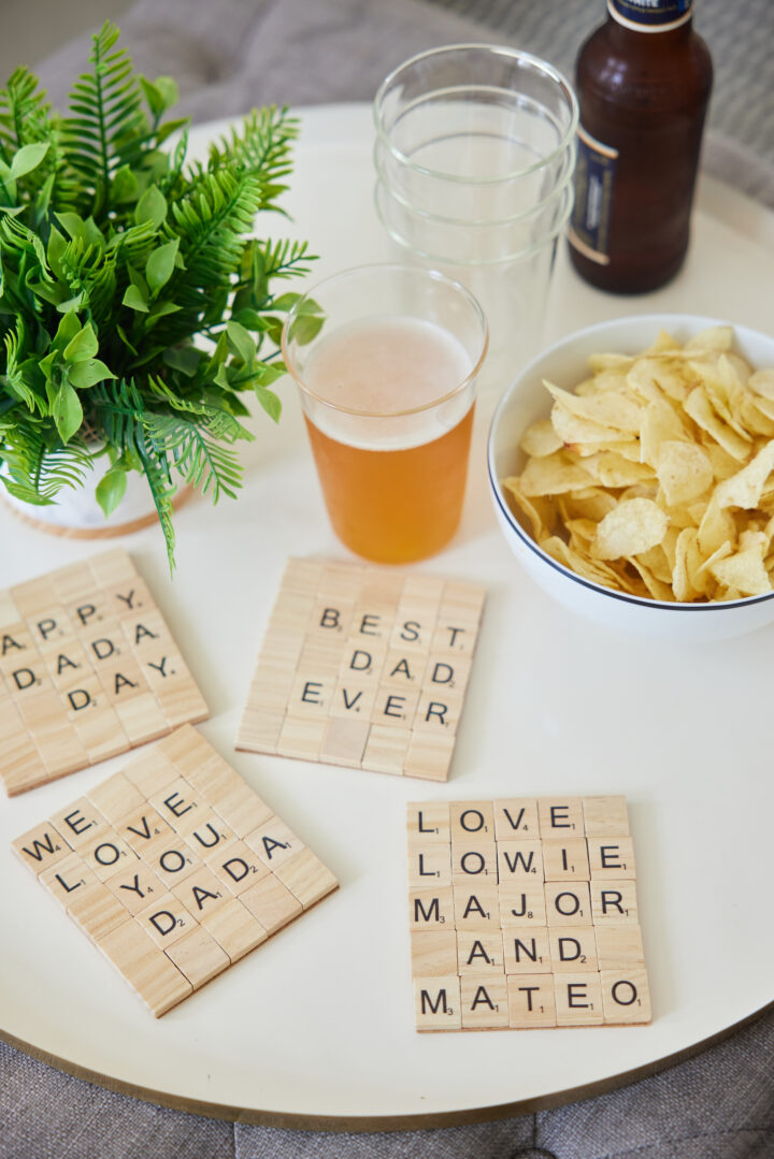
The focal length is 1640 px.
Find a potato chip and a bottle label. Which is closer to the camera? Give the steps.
Potato chip: at (600, 408), depth ≈ 73.0 cm
Bottle label: at (593, 197), depth ≈ 81.7 cm
Compare the depths: 73.0 < 81.7
Closer to the camera: potato chip
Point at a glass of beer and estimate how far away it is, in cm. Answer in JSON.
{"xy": [389, 402], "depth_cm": 72.2}
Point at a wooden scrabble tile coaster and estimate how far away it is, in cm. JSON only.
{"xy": [175, 868], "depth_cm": 68.7}
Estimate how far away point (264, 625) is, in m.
0.764
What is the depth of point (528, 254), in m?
0.787
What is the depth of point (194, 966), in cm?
66.6
